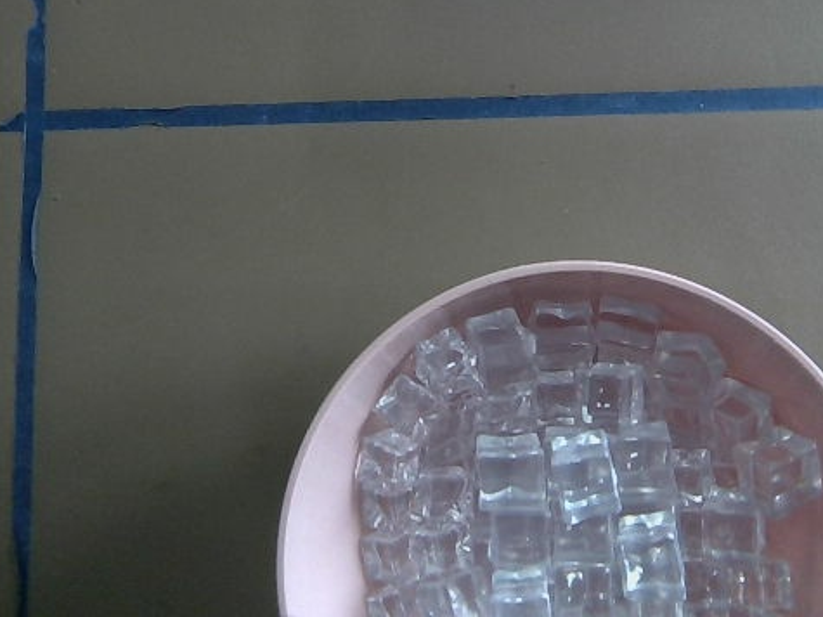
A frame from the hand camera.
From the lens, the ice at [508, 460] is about thirty centimetres away.
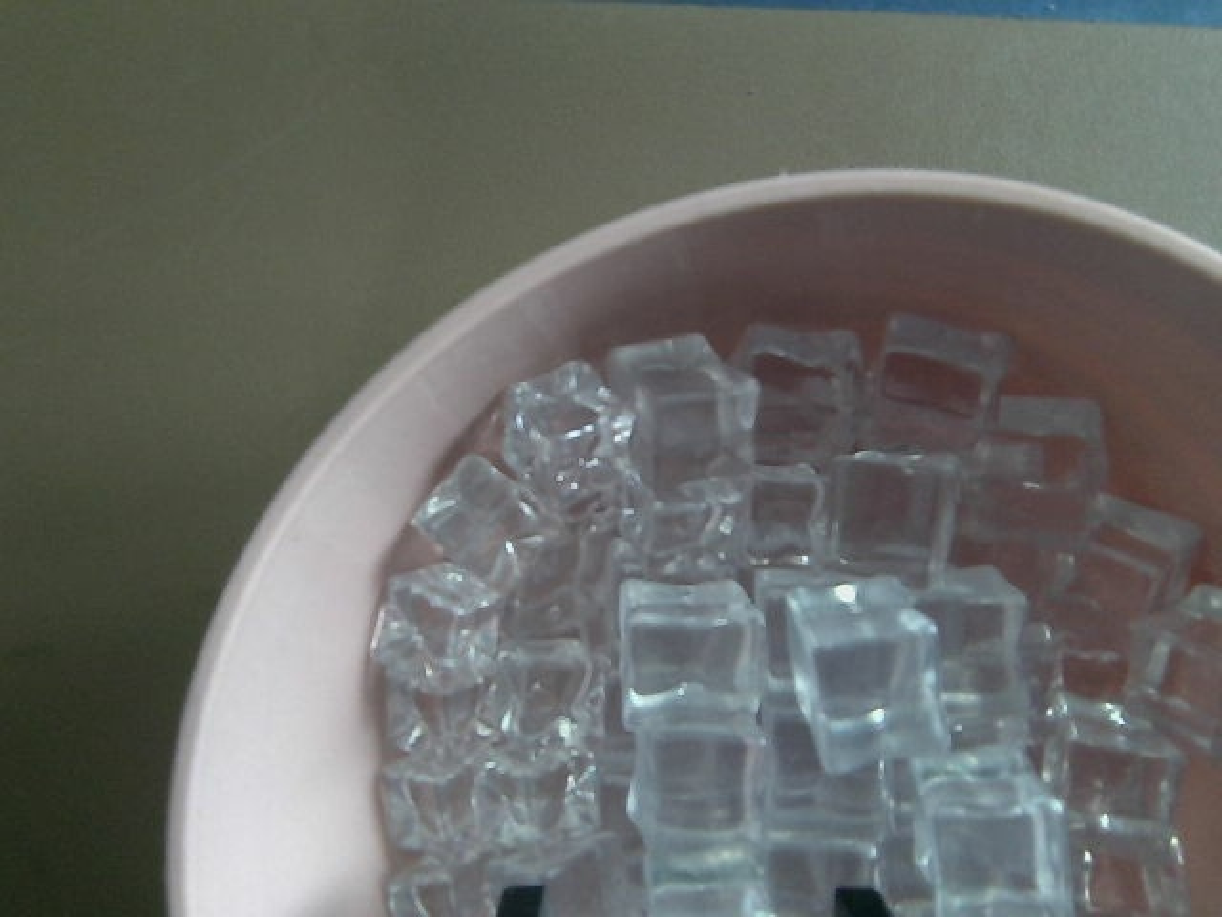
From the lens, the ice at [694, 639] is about sixteen centimetres away.
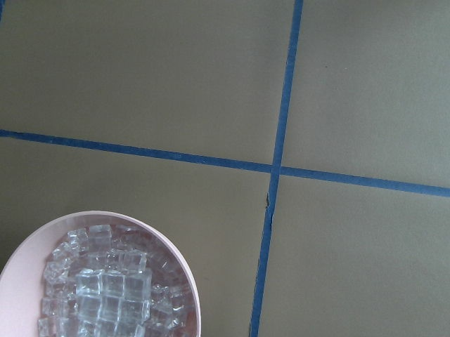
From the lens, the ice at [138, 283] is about thirty-four centimetres away.
